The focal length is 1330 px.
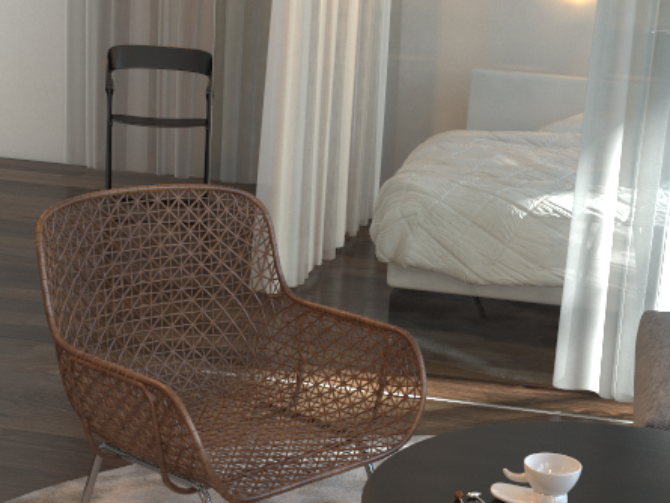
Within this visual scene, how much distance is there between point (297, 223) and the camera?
3986mm

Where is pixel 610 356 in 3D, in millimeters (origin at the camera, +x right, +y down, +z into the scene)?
(809, 307, 3853)

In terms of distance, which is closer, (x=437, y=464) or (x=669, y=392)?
(x=437, y=464)

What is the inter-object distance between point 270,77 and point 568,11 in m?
0.88

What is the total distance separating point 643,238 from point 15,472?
1.81 meters

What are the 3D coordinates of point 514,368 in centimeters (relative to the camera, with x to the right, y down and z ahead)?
(53, 35, 393)

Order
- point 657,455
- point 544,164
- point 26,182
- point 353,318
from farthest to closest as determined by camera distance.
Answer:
point 26,182 > point 544,164 > point 353,318 > point 657,455

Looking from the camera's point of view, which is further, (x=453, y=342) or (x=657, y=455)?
(x=453, y=342)

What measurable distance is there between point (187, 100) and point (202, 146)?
0.89ft

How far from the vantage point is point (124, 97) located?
7152 millimetres

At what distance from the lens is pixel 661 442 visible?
7.80ft

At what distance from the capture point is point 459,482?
2147 mm

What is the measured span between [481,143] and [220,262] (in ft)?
2.99

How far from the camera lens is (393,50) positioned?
12.5 ft

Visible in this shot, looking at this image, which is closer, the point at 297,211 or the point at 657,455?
the point at 657,455

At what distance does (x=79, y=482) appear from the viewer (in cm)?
324

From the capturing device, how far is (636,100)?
3690 mm

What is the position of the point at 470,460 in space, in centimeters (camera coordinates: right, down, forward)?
(23, 36, 225)

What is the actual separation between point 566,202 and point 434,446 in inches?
64.6

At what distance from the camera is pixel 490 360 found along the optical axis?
394 cm

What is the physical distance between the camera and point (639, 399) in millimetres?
2912

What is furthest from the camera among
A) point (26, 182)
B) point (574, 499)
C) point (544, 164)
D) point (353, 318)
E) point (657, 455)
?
point (26, 182)

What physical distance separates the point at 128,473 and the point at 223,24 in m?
1.36
